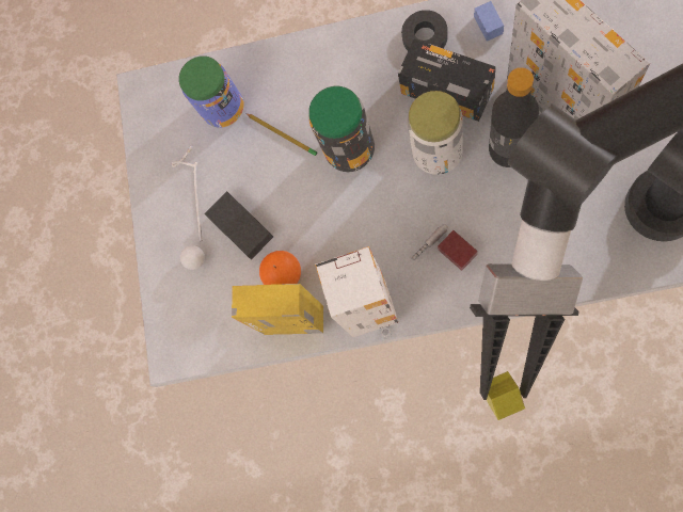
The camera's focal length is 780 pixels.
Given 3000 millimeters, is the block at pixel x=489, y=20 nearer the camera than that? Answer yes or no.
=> yes
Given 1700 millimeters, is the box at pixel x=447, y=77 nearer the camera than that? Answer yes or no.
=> yes
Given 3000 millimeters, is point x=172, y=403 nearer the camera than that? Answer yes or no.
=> yes
